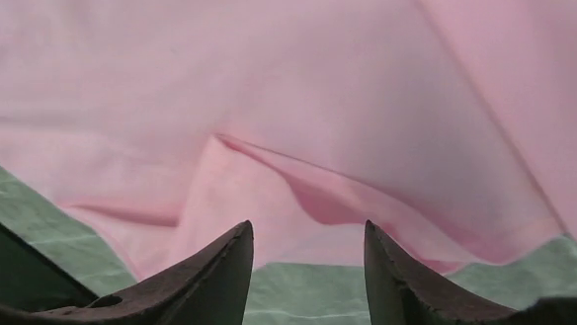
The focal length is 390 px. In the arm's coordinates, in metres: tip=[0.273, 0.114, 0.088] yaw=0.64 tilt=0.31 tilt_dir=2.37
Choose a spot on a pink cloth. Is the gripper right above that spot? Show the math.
Pink cloth: at (433, 94)
Spot straight below the gripper: (319, 140)
Error right in the picture ≈ 0.058 m
Error up in the picture ≈ 0.027 m
Picture right, in the arm's axes = (cos(yaw), sin(yaw)) = (cos(0.64), sin(0.64)) = (0.802, 0.597)
Picture up, in the arm's axes = (-sin(yaw), cos(yaw)) = (-0.597, 0.802)
Move = error right × picture right + error up × picture up = 0.058 × (0.802, 0.597) + 0.027 × (-0.597, 0.802) = (0.030, 0.056) m
Target = tip + move = (0.273, 0.114) + (0.030, 0.056) = (0.303, 0.170) m
Length of the move = √(0.030² + 0.056²) = 0.064 m
Lined up (within 0.02 m)? 0.064 ≥ 0.02, so no
